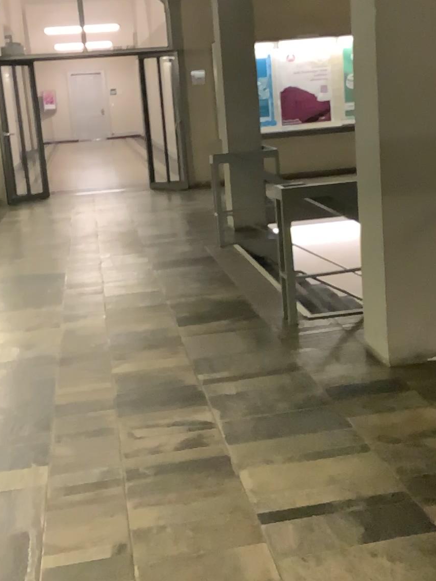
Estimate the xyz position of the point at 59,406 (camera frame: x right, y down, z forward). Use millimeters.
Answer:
(-782, 574, 4164)

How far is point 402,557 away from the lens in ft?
8.80

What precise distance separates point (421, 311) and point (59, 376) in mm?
1987

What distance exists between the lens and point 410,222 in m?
4.29

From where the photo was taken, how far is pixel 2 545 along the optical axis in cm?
294

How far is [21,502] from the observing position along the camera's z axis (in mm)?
3227

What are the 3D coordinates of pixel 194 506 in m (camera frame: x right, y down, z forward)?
(-0.08, 0.79, 3.10)

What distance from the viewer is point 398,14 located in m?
4.03

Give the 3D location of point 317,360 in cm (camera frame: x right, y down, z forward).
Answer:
(54, 38, 448)

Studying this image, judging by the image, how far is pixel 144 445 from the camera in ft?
12.0

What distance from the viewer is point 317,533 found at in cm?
285

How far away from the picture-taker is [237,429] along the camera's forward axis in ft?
12.3

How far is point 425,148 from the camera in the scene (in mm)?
4155
